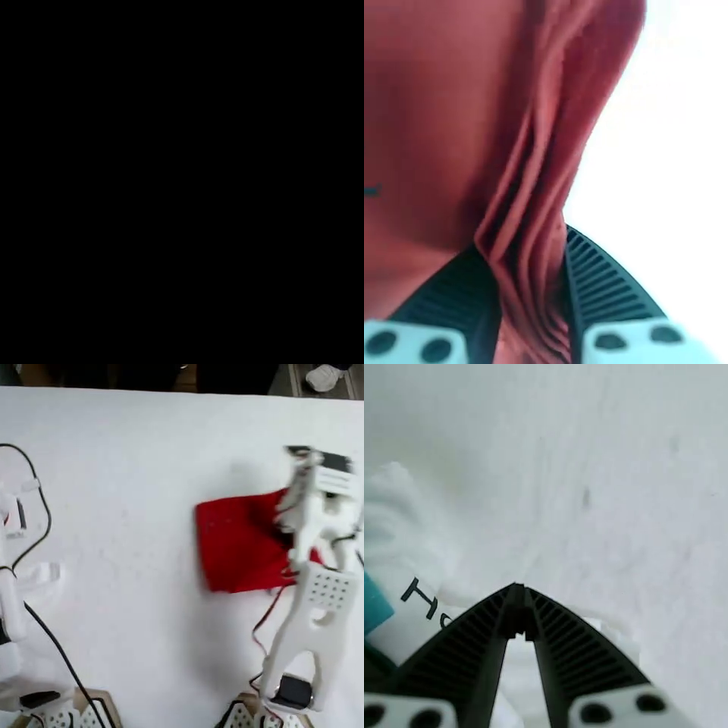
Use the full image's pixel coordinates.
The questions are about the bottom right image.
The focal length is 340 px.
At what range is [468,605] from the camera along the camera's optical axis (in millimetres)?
188

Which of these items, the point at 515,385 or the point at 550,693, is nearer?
the point at 550,693

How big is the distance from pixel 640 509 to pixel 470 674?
12.6cm

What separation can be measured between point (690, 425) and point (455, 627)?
0.15m

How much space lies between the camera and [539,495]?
180 millimetres

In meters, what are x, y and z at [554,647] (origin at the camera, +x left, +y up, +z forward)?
(-0.002, -0.029, 0.098)

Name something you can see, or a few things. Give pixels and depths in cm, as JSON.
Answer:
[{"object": "white cloth", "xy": [398, 531], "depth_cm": 15.8}]

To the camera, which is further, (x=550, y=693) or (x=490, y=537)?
(x=490, y=537)

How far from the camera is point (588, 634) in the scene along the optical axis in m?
0.10

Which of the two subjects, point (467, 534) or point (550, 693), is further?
point (467, 534)

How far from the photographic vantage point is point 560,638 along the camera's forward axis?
0.10 metres

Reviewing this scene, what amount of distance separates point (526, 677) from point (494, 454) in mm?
119

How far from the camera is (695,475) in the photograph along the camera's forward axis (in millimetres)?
177

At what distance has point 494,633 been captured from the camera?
10.3 centimetres

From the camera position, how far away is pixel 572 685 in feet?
0.27

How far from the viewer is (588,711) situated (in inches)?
2.93

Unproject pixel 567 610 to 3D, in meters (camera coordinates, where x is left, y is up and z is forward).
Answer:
(-0.007, -0.022, 0.115)
